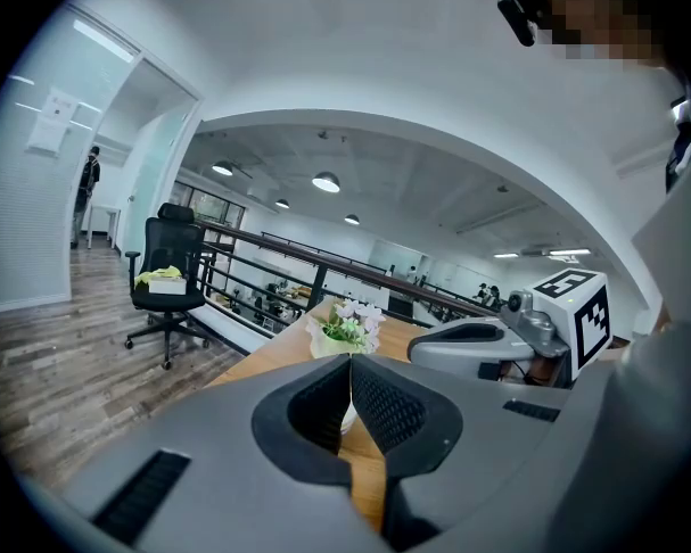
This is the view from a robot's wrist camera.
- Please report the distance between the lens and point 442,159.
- About 2.881 meters.
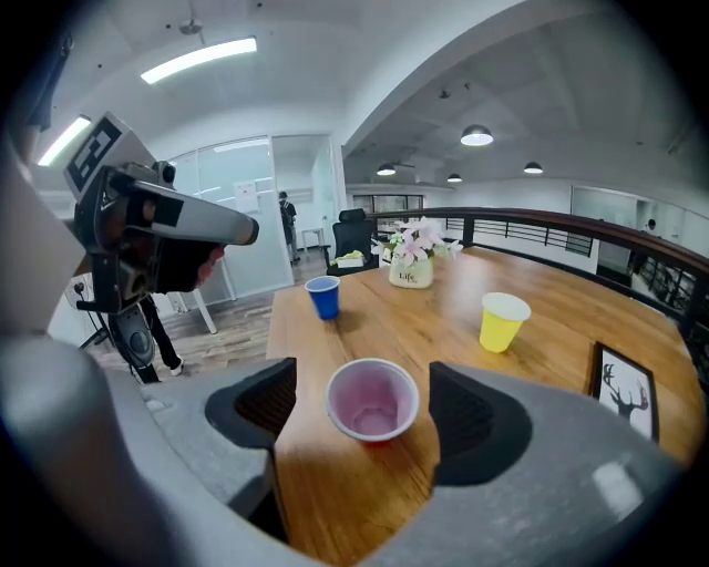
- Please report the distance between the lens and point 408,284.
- About 0.443 meters.
